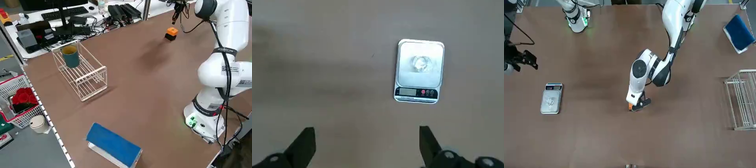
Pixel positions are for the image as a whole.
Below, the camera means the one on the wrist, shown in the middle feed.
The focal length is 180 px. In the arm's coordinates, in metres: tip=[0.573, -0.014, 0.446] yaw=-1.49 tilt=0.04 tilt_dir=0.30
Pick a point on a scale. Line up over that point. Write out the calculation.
Scale: pixel (418, 71)
Where the gripper would land: (377, 71)
Error right in the image ≈ 0.129 m
Error up in the image ≈ 0.001 m
Image right, in the arm's axes = (cos(yaw), sin(yaw)) = (cos(-1.49), sin(-1.49)) = (0.081, -0.997)
Image up, in the arm's axes = (-sin(yaw), cos(yaw)) = (0.997, 0.081)
Move = error right * image right + error up * image up = 0.129 * (0.081, -0.997) + 0.001 * (0.997, 0.081) = (0.011, -0.129) m
Target = tip + move = (0.573, -0.014) + (0.011, -0.129) = (0.584, -0.143) m
Length of the move = sqrt(0.011^2 + (-0.129)^2) = 0.129 m
Lined up before the move (within 0.02 m)? 0.129 >= 0.02, so no
